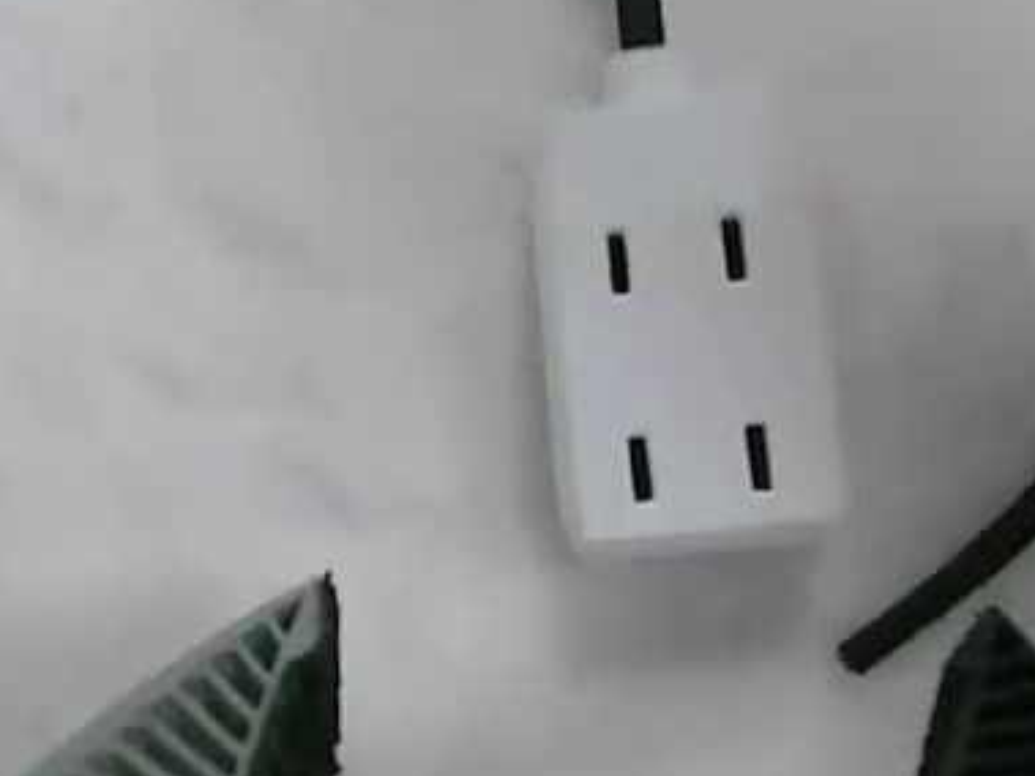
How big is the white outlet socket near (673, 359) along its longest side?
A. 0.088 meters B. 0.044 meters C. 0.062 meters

C.

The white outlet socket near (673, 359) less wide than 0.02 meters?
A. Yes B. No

B.

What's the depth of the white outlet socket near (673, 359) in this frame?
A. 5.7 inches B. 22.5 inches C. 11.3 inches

A.

